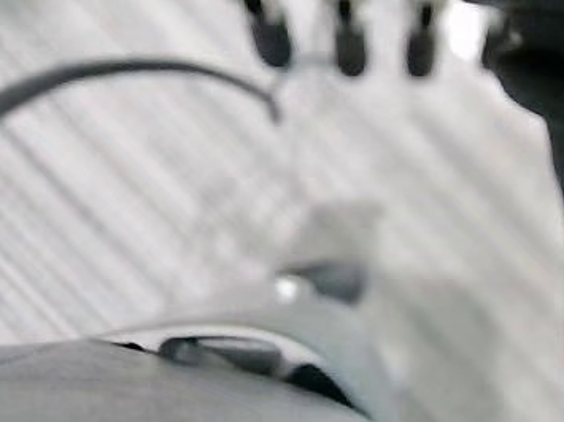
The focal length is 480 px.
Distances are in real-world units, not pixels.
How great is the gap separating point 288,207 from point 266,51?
0.379m

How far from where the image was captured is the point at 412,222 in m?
0.593

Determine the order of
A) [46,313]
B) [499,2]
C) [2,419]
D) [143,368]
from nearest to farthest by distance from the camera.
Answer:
[499,2]
[2,419]
[143,368]
[46,313]

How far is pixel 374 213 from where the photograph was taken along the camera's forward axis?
59.1cm

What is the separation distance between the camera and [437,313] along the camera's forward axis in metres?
0.582

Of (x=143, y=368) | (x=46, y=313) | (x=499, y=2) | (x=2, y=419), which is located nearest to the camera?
(x=499, y=2)

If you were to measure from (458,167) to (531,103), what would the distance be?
574 mm

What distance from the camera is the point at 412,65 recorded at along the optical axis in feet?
0.588

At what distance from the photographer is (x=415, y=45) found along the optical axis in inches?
6.60

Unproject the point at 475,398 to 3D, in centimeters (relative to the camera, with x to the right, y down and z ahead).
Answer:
(23.6, 22.8, 57.3)

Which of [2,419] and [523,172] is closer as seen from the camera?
[2,419]

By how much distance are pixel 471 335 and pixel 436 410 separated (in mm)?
96

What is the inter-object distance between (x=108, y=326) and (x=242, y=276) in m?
0.141

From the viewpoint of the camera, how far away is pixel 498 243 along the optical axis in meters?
0.599

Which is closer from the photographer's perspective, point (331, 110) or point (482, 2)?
point (482, 2)

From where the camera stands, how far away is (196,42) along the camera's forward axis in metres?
0.598

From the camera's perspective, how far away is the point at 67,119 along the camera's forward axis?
574 millimetres

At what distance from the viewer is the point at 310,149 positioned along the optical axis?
594 mm

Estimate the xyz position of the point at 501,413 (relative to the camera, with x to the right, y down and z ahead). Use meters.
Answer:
(0.268, 0.247, 0.574)

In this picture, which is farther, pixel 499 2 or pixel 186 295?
pixel 186 295

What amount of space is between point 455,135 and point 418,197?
10.3 centimetres

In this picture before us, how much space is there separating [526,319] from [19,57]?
674 mm

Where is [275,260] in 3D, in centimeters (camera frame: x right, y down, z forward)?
(-0.5, 5.7, 57.4)
